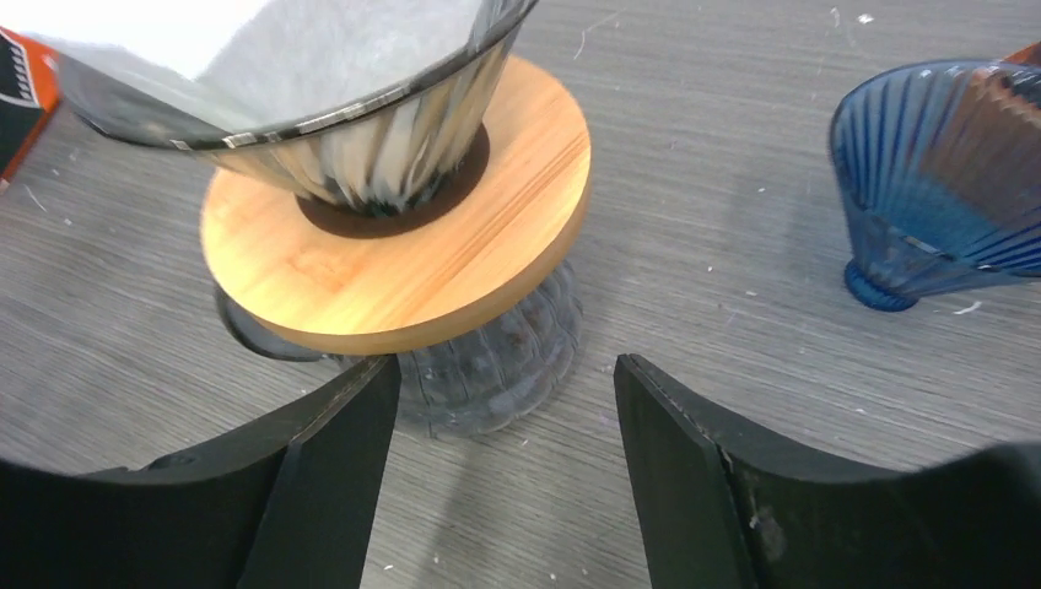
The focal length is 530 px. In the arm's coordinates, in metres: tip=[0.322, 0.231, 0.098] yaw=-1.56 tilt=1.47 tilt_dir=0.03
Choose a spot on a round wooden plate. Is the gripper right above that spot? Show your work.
Round wooden plate: pixel (419, 263)
Going straight down, the gripper lands at: (532, 457)
Gap right in the image ≈ -0.019 m
Gap up in the image ≈ 0.018 m
Image right, in the arm's axes = (cos(yaw), sin(yaw)) = (cos(-1.56), sin(-1.56)) = (0.011, -1.000)
Image up, in the arm's axes = (-sin(yaw), cos(yaw)) = (1.000, 0.011)
Move = gap right × image right + gap up × image up = -0.019 × (0.011, -1.000) + 0.018 × (1.000, 0.011) = (0.018, 0.019) m
Target = tip + move = (0.322, 0.231) + (0.018, 0.019) = (0.340, 0.250) m
Length of the move = √(0.018² + 0.019²) = 0.026 m
Lined up (within 0.02 m)? 0.026 ≥ 0.02, so no
